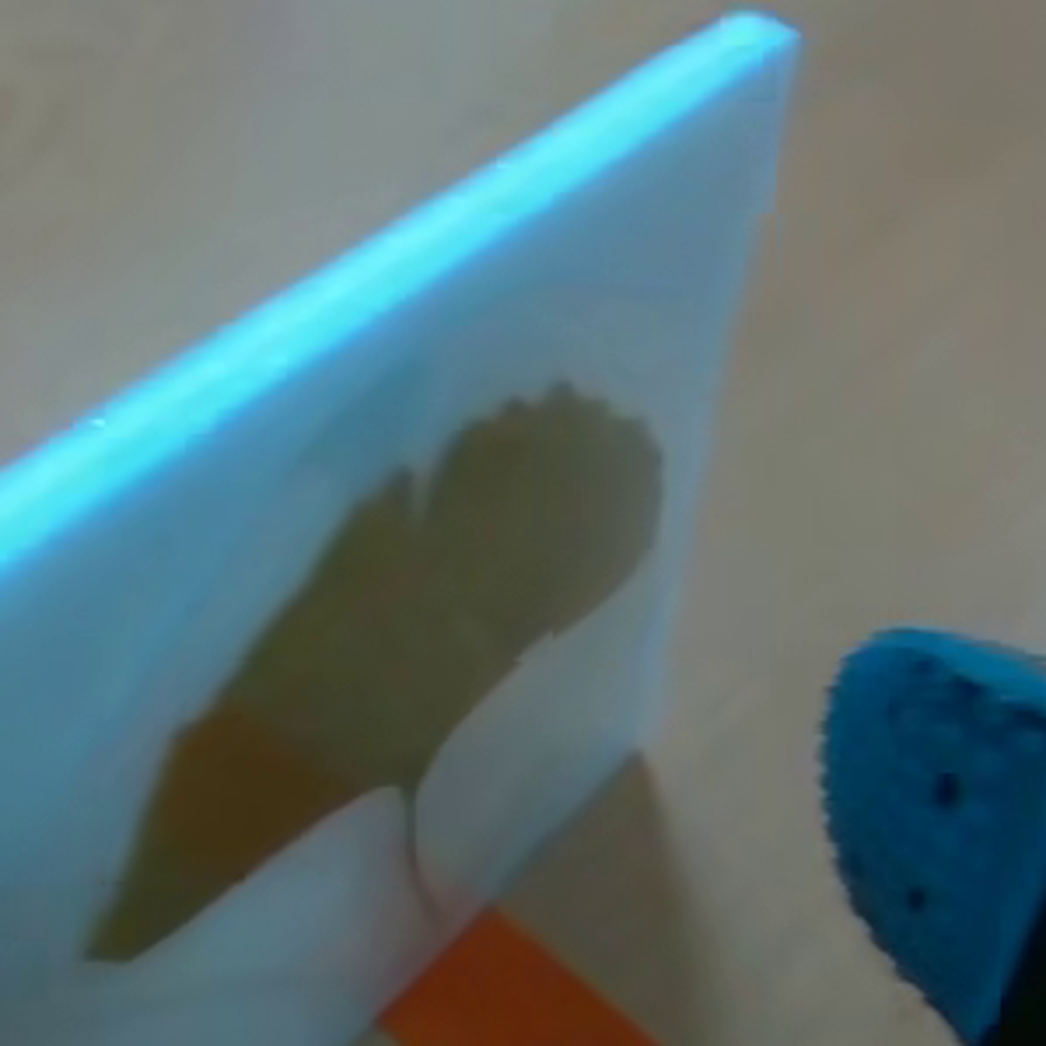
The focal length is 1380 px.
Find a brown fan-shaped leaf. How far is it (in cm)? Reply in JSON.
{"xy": [439, 606], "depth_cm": 10.9}
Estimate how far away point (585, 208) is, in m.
0.092
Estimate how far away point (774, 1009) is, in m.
0.155
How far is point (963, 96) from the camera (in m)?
0.246
